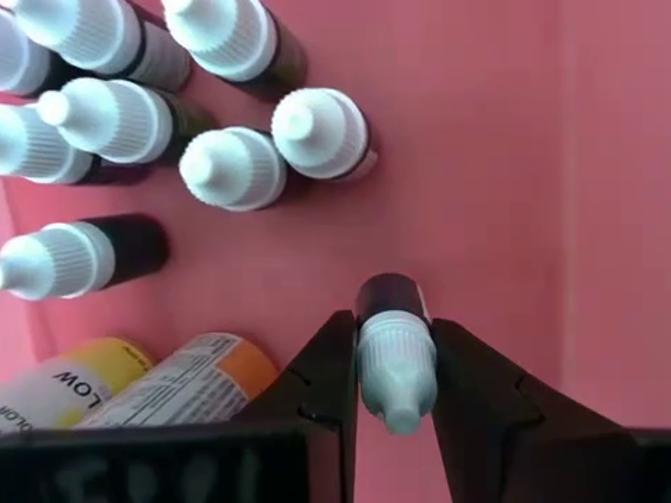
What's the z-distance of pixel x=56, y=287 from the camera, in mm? about 101 mm
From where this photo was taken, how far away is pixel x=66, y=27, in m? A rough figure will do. about 0.09 m
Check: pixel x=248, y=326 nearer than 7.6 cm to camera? nope
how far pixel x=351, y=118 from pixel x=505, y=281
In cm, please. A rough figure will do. about 7 cm
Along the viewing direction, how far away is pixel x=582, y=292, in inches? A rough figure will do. about 5 in
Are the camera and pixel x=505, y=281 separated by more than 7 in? nope
